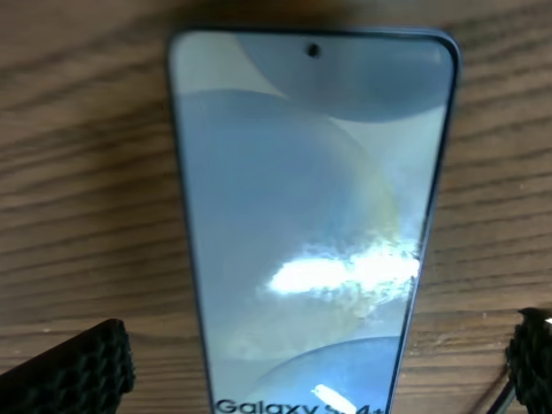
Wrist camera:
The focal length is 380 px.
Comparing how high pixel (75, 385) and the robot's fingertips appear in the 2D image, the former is lower.
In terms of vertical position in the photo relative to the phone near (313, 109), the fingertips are further down.
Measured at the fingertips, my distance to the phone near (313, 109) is 2 inches.
